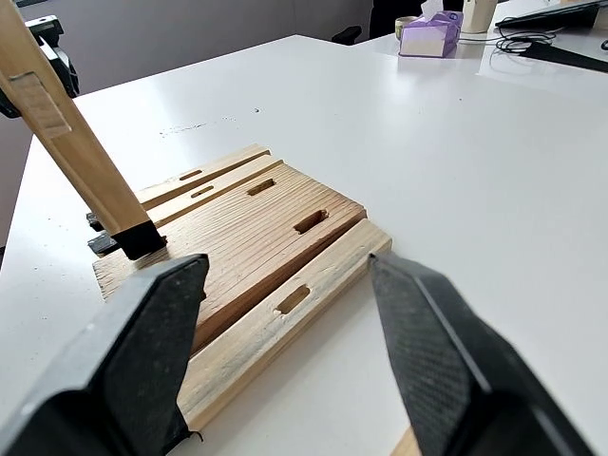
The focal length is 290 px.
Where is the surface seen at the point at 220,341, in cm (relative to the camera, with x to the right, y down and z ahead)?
(-5.2, 6.5, 19.2)

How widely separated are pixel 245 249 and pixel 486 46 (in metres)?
0.70

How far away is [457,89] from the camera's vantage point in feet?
1.56

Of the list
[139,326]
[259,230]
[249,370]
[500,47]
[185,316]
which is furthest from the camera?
[500,47]

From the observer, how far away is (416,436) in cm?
7.2

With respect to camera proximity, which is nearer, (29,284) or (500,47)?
(29,284)

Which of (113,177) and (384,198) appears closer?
(113,177)

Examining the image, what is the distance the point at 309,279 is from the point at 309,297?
1.6 cm

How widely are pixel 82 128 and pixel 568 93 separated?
60.1 centimetres

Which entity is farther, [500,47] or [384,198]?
[500,47]

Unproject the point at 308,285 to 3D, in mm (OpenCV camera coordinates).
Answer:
(7, 31, 217)

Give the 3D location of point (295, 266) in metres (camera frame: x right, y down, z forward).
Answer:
(-0.002, 0.018, 0.235)

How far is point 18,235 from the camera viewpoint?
350 millimetres

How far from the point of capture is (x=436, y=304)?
0.204 ft

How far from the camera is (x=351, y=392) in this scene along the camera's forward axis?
18.1 cm

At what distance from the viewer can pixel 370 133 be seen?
412 millimetres

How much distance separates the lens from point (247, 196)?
1.007 feet

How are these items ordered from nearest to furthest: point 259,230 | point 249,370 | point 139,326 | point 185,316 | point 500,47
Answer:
point 139,326, point 185,316, point 249,370, point 259,230, point 500,47

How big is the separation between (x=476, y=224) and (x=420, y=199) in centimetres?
5.8

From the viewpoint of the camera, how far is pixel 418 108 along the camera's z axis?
44.4cm

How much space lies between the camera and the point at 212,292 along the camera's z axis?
0.728 feet

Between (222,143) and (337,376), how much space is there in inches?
15.04
